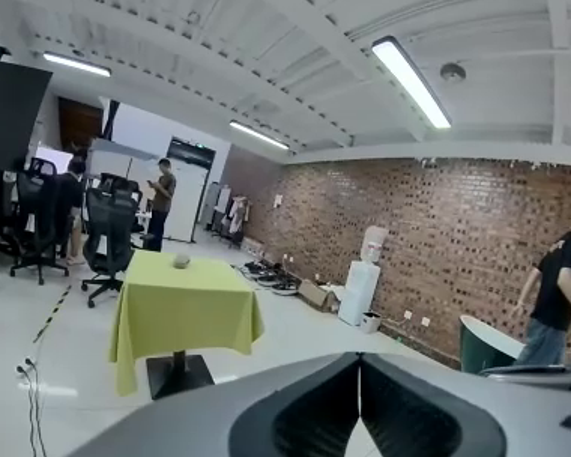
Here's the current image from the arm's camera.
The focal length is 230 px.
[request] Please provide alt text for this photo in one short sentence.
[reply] A tilted view of an indoor workspace shows a cloth-covered table, several people and a water dispenser.
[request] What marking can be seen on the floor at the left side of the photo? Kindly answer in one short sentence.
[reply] There is a strip with alternating black and yellow stripes on the floor.
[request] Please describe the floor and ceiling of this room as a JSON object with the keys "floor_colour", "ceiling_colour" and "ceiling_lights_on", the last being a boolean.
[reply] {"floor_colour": "white", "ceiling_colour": "white", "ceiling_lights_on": true}
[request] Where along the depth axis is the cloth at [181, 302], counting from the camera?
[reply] 3.3ft
